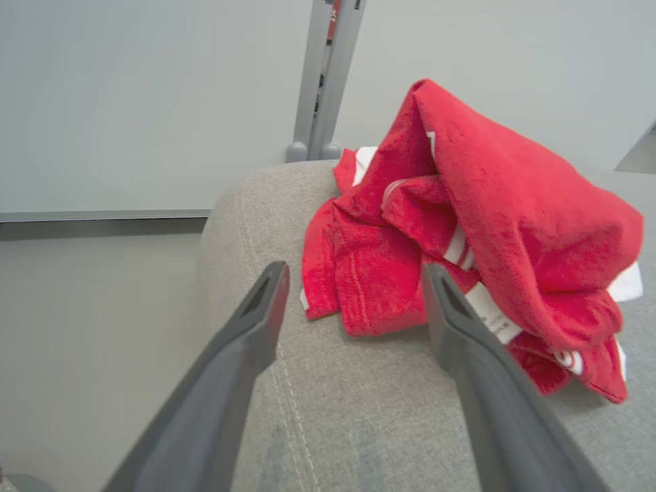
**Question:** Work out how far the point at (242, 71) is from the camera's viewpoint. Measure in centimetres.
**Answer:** About 53.0 centimetres from the camera.

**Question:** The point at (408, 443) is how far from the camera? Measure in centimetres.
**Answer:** It's about 17.6 centimetres away.

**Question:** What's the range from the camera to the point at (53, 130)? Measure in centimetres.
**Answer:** About 50.9 centimetres.

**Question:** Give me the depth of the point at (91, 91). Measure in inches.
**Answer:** The point at (91, 91) sits about 19.3 inches away.

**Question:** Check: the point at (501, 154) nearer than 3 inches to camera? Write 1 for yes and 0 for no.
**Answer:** 0

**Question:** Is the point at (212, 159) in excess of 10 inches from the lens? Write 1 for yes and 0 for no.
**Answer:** 1

